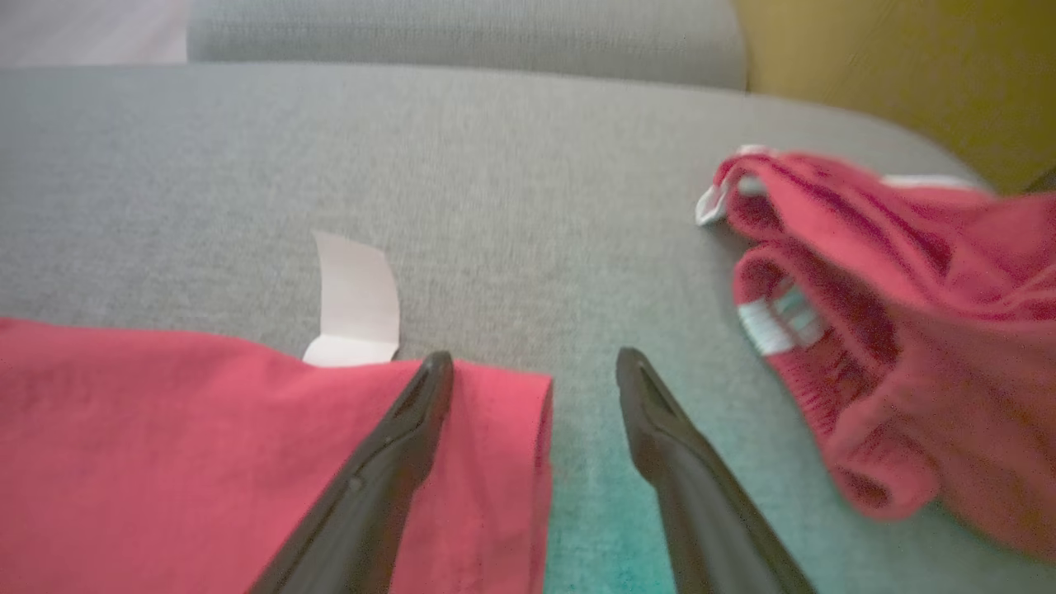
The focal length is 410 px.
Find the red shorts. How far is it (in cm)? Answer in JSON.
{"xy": [907, 329], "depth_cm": 8.7}
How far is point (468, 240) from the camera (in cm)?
15.5
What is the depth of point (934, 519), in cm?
11.8
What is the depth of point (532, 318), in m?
0.140
